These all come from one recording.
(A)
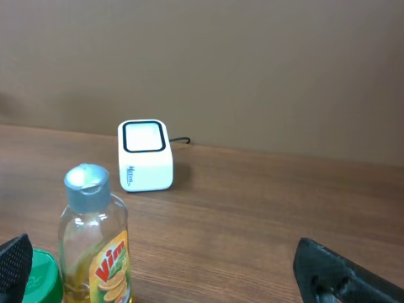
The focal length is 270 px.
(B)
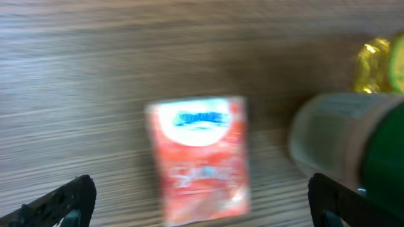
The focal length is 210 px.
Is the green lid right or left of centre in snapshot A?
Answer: Left
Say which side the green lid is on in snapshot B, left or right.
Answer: Right
